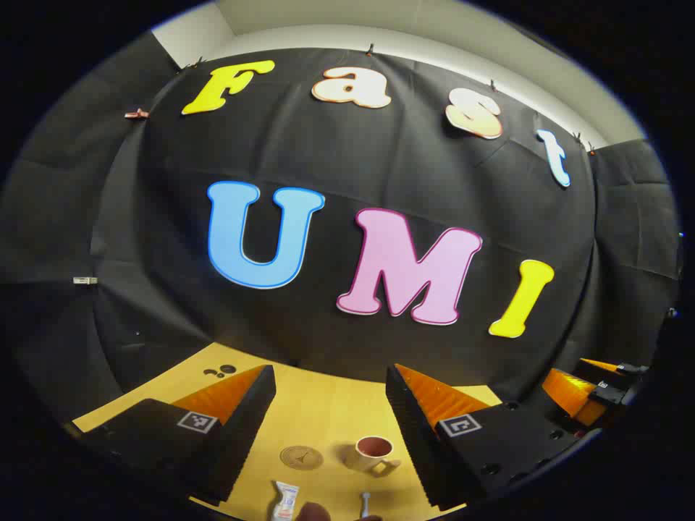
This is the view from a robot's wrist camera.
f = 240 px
which nearer the spot at pixel (289, 438) vs the wooden desktop at (315, 419) ... The spot at pixel (289, 438).
farther one between the spot at pixel (506, 294) and the spot at pixel (163, 397) ... The spot at pixel (506, 294).
estimated depth of the spot at pixel (439, 296) ... 601 mm.
the spot at pixel (422, 189) camera range ... 550 mm.
sensor-to-spot at pixel (528, 321) distance ... 563 mm.
the spot at pixel (386, 126) range from camera ... 520 mm.
the spot at pixel (163, 397) → the spot at pixel (386, 126) length ... 1001 mm.
